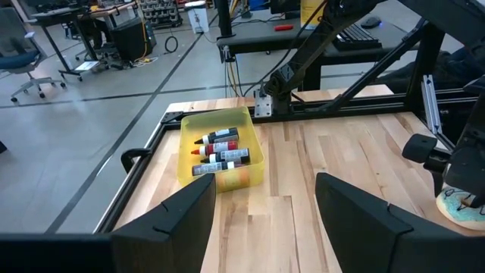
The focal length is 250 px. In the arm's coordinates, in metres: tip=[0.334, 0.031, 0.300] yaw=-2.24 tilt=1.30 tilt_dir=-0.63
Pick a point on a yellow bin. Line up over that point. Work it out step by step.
Yellow bin: at (239, 177)
Going straight down, the gripper lands: below the picture
Offset right in the picture ~ -0.061 m
Offset up in the picture ~ 0.291 m
Picture right, in the arm's axes = (cos(yaw), sin(yaw)) = (cos(-2.24), sin(-2.24)) = (-0.620, -0.784)
Picture up, in the arm's axes = (-sin(yaw), cos(yaw)) = (0.784, -0.620)
Move = offset right * picture right + offset up * picture up = -0.061 * (-0.620, -0.784) + 0.291 * (0.784, -0.620) = (0.266, -0.133) m
New position = tip + move = (0.334, 0.031) + (0.266, -0.133) = (0.600, -0.102) m
Distance to move = sqrt(0.266**2 + (-0.133)**2) = 0.297 m
Lined up already (within 0.02 m)? 0.297 >= 0.02, so no
